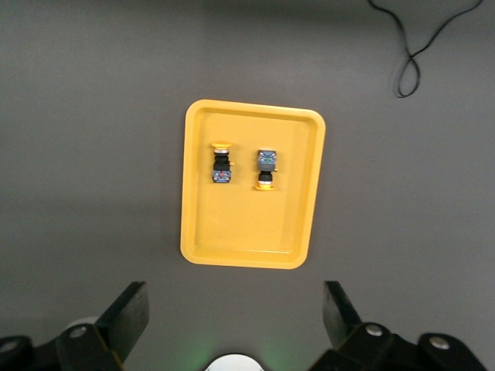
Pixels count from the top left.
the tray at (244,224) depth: 64.4 centimeters
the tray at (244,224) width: 27.0 centimeters
